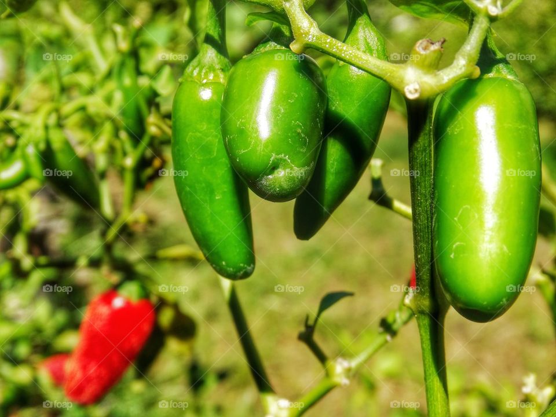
Operator: Which one is deeper in the image, the long curved green pepper @ <486, 189> or the plant branch @ <247, 340>? Answer in JSON.
Robot: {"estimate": "plant branch"}
Operator: Please compare the red pepper @ <106, 344> and the green leaf @ <330, 301> and say which is nearer to the camera. Answer in JSON.
Robot: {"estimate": "green leaf"}
Operator: So how far away from us is the point at <131, 110> in this picture? In cm, please. Answer in JSON.
Robot: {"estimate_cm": 32.3}
Operator: Answer this for the image: the point at <201, 134> closer to the camera than the point at <16, 171>? Answer in JSON.
Robot: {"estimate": true}
Operator: Check whether the distance from the camera to the point at <417, 71> is below 40 cm. Answer in JSON.
Robot: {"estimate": true}
Operator: Distance from the plant branch @ <247, 340> to the red pepper @ <106, 344>? In cm, please. Answer in JSON.
Robot: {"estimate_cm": 7.5}
